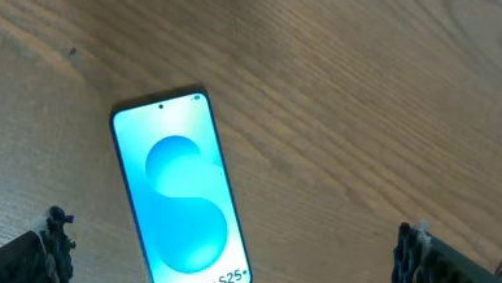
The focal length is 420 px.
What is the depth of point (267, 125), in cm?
35.0
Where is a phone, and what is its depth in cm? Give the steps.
Location: (164, 131)
Edges: (134, 215), (231, 192)
Size in pixels = sqrt((231 - 134)^2 + (215 - 192)^2) = 100 px
True size: about 7.3 cm
Depth = focal length * true size / size in pixels = 420 * 7.3 / 100 = 30.7 cm
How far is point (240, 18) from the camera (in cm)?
34.7
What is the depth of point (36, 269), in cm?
8.8
